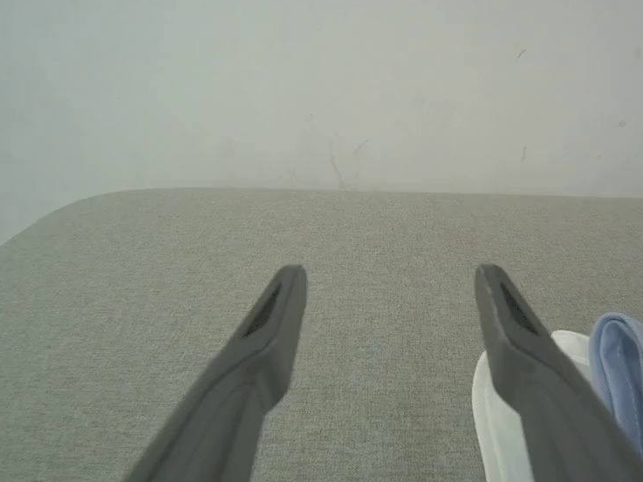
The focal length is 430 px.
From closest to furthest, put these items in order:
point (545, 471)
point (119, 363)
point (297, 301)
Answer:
point (545, 471) → point (297, 301) → point (119, 363)

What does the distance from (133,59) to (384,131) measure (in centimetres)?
32.5

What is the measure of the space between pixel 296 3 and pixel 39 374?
43.3cm

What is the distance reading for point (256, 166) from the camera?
25.09 inches

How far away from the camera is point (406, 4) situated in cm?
47.2

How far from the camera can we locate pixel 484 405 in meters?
0.204

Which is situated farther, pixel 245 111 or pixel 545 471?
pixel 245 111

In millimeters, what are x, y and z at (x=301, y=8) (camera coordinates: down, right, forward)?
(-271, -25, 497)

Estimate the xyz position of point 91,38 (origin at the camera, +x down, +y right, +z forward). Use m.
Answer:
(-0.248, -0.279, 0.562)

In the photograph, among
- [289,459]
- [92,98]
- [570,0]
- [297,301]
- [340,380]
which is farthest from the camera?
[92,98]

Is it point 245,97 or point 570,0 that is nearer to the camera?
point 570,0

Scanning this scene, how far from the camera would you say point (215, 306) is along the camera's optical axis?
0.991 ft

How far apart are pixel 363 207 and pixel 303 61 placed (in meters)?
0.238

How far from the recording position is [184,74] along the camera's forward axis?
57.2cm

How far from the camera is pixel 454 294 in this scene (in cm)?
28.1

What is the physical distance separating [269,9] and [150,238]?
11.81 inches

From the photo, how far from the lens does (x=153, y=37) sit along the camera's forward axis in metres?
0.548

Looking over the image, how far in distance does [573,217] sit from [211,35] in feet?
1.510

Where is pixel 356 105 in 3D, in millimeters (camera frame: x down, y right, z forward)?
(-177, 44, 558)

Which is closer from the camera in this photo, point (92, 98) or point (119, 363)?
point (119, 363)

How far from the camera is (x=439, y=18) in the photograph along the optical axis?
47.4cm

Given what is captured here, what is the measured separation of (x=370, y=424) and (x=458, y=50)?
1.471ft

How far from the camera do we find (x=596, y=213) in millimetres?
349
